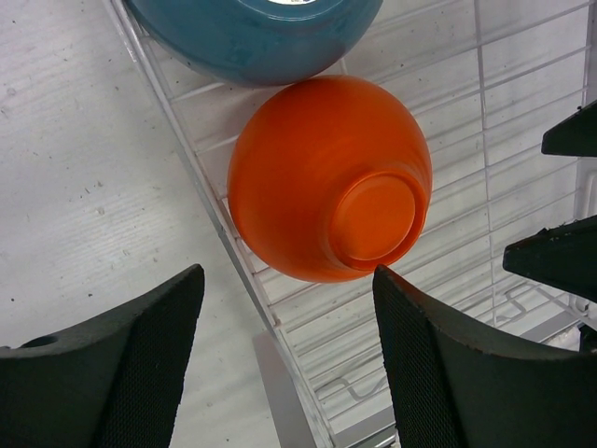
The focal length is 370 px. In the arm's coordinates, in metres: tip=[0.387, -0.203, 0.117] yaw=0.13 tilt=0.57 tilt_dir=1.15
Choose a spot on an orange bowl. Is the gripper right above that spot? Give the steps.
Orange bowl: pixel (326, 177)
Going straight down, the gripper lands at: (267, 257)
Offset right in the picture ≈ 0.021 m
Offset up in the picture ≈ 0.042 m
Picture right, in the arm's axes = (cos(yaw), sin(yaw)) = (cos(0.13), sin(0.13)) = (0.992, 0.130)
Picture up, in the arm's axes = (-sin(yaw), cos(yaw)) = (-0.130, 0.992)
Move = offset right * picture right + offset up * picture up = 0.021 * (0.992, 0.130) + 0.042 * (-0.130, 0.992) = (0.015, 0.044) m
Target = tip + move = (0.387, -0.203) + (0.015, 0.044) = (0.402, -0.159) m
Distance to move = sqrt(0.015^2 + 0.044^2) = 0.046 m
Lined up (within 0.02 m)? 0.046 >= 0.02, so no
